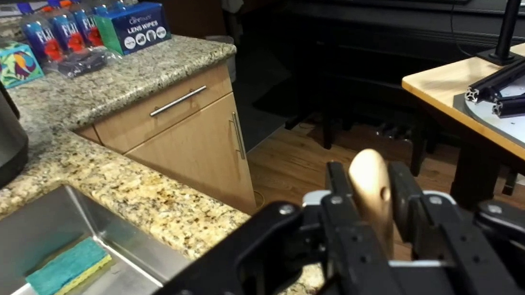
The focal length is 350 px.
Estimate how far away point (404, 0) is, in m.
1.659
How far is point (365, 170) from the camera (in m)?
0.158
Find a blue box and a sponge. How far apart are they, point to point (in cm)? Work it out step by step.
Blue box: at (133, 28), depth ≈ 109.1 cm
Sponge: at (54, 279), depth ≈ 59.5 cm
Offset in the image plane ≈ 61.3 cm
Depth offset = 109.1 - 59.5 = 49.6 cm
Distance = sqrt(offset in the image plane^2 + depth offset^2) = sqrt(61.3^2 + 49.6^2) = 78.9 cm
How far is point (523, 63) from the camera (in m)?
0.733
